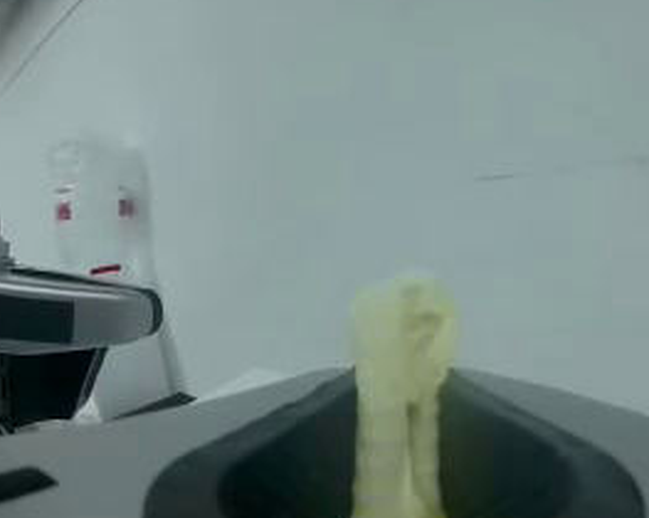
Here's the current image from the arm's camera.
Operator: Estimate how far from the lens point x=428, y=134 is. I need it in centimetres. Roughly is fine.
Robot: ~69 cm
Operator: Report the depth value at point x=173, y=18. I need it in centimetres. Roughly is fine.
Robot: ~107 cm
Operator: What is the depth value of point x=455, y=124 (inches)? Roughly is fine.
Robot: ~26 in
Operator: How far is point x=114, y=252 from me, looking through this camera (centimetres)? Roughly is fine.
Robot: ~126 cm
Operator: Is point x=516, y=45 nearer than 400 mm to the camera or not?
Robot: nope
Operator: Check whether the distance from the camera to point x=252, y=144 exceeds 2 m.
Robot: nope
